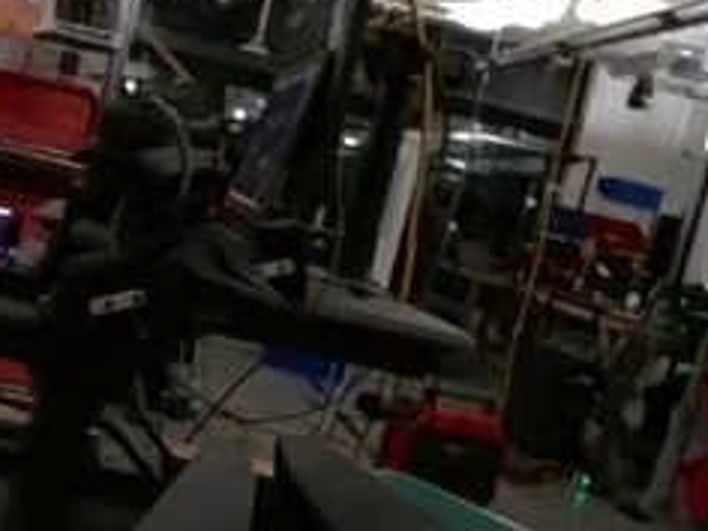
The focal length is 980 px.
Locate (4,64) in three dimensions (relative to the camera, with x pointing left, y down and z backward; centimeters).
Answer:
(96.5, -55.9, -258.5)

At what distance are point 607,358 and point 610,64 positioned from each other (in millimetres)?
1713

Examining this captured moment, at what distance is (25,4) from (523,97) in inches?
143.54

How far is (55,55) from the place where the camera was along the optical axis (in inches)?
106.14

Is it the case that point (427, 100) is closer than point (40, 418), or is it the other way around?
point (40, 418)

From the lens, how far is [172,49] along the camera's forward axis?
457.3 centimetres

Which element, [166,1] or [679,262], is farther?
[679,262]

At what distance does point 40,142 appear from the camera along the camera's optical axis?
102.20 inches

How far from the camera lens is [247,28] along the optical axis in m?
4.812

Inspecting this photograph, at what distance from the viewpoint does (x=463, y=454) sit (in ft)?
13.364

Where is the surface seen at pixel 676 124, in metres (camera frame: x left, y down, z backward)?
(-1.674, -0.747, -5.679)

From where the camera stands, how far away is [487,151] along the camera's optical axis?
217.81 inches

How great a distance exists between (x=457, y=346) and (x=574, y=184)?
177.21 inches

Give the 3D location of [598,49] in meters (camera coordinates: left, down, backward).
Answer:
(-1.270, -1.159, -5.657)

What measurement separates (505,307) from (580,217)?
674 mm

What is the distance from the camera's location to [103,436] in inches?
30.81

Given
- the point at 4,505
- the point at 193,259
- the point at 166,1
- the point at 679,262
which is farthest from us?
the point at 679,262

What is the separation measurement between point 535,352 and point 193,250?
14.601 ft

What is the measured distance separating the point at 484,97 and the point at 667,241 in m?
1.218

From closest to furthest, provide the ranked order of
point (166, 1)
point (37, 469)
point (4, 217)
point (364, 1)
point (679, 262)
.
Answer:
point (37, 469) → point (364, 1) → point (4, 217) → point (166, 1) → point (679, 262)

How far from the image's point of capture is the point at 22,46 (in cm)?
259.9

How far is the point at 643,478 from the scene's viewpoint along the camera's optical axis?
15.155ft

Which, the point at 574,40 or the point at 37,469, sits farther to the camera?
the point at 574,40
